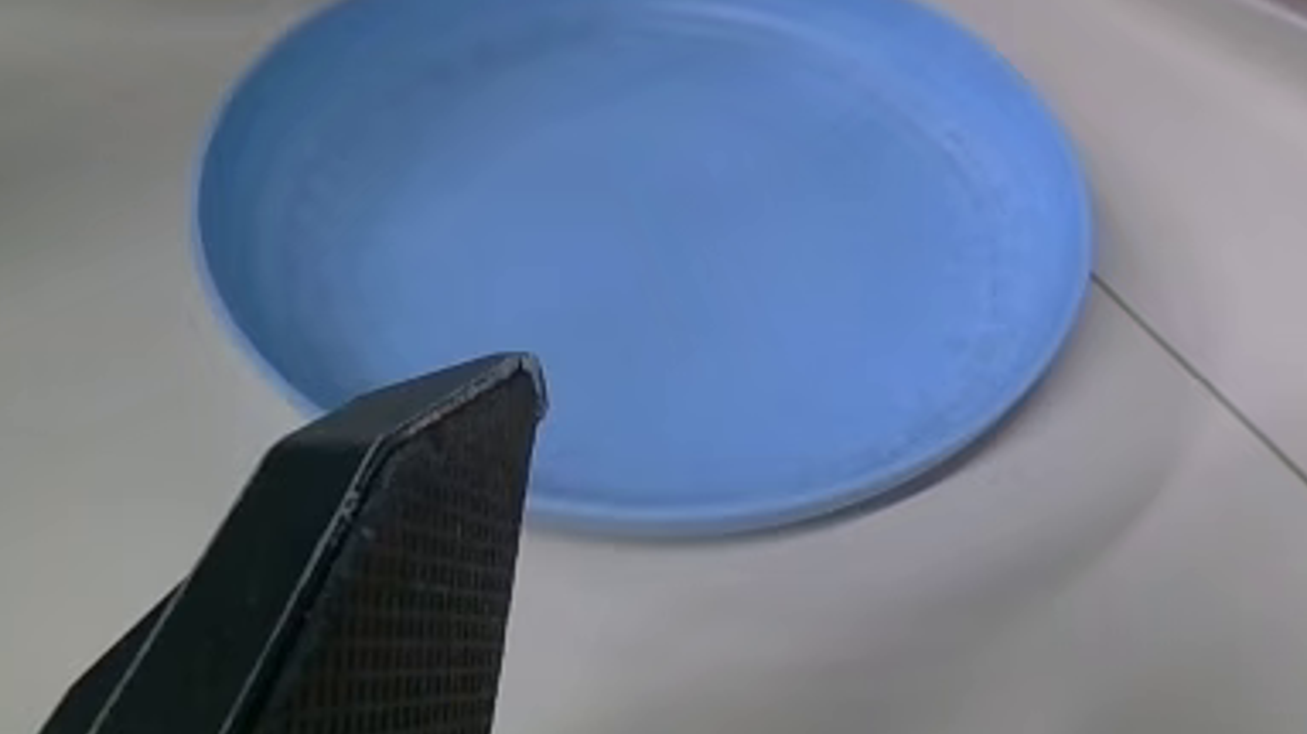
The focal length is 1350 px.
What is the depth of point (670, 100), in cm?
35.0
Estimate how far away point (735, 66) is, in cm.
36.3
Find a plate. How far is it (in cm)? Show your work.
Position in the image: (643, 206)
Edges: (196, 233), (1090, 233)
Size in pixels = 1090 - 196 = 894 px
Actual size ≈ 19.3 cm
Depth = focal length × actual size / size in pixels = 1350 × 19.3 / 894 = 29.1 cm
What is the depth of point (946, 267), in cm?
31.1
